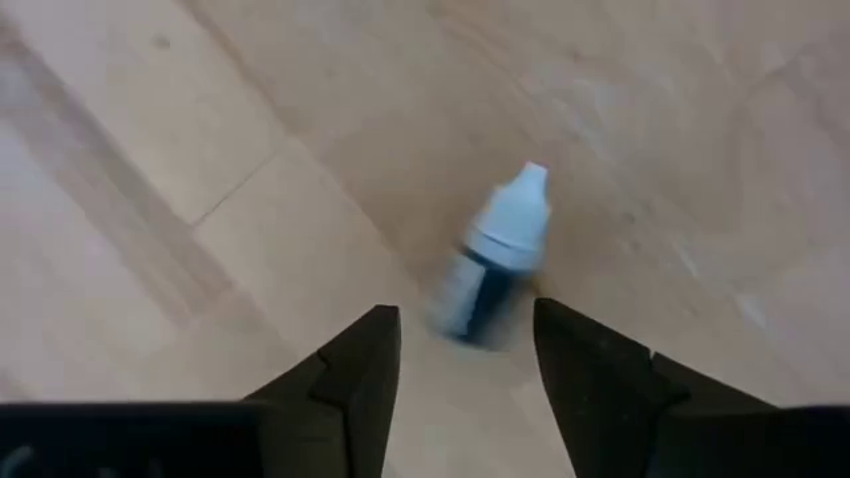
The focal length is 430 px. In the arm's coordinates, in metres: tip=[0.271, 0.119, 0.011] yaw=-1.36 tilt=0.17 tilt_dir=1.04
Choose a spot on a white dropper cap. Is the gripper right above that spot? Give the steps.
White dropper cap: pixel (506, 238)
Going straight down, the gripper lands at: (469, 303)
Error right in the picture: about 0.009 m
Error up in the picture: about 0.019 m
Picture right, in the arm's axes = (cos(yaw), sin(yaw)) = (cos(-1.36), sin(-1.36)) = (0.209, -0.978)
Picture up, in the arm's axes = (-sin(yaw), cos(yaw)) = (0.978, 0.209)
Move = error right * picture right + error up * picture up = 0.009 * (0.209, -0.978) + 0.019 * (0.978, 0.209) = (0.020, -0.005) m
Target = tip + move = (0.271, 0.119) + (0.020, -0.005) = (0.291, 0.114) m
Length of the move = sqrt(0.020^2 + (-0.005)^2) = 0.021 m
Lined up (within 0.02 m)? 0.021 >= 0.02, so no
